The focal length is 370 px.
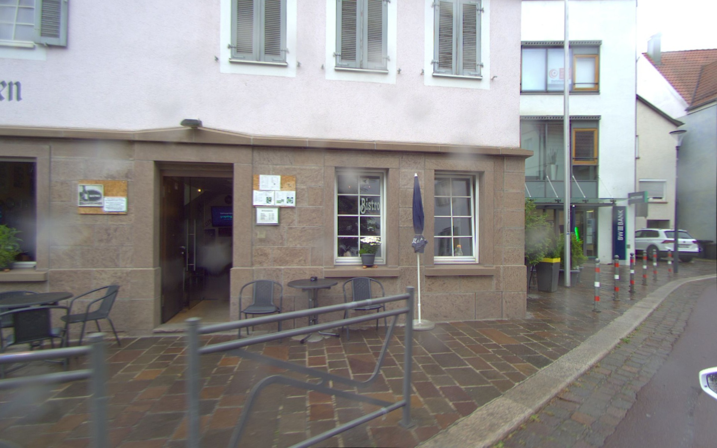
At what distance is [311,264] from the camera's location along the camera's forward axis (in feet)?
18.0

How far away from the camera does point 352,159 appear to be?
5539mm

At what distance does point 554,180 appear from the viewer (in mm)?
16000

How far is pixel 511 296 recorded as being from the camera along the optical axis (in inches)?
233

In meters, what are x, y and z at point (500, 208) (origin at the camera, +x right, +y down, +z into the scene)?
(2.24, -0.29, 5.91)

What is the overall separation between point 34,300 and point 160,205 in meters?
1.92

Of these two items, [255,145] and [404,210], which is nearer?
[255,145]

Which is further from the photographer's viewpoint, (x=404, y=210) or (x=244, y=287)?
(x=404, y=210)

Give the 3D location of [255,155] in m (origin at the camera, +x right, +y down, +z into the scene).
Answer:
(-1.53, -0.99, 5.33)

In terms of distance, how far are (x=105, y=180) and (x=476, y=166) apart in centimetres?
540

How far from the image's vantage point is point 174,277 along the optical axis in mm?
6082

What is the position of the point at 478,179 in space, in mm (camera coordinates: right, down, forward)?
(1915, -748, 6017)

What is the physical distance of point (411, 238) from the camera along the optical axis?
5390mm

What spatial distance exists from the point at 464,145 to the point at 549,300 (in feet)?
15.1

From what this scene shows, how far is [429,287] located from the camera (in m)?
5.72

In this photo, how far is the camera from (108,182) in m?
5.01

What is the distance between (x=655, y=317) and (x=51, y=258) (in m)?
9.23

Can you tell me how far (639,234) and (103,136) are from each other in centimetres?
2401

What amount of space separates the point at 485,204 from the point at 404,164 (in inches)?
57.8

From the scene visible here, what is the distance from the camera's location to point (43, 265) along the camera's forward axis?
4926 mm
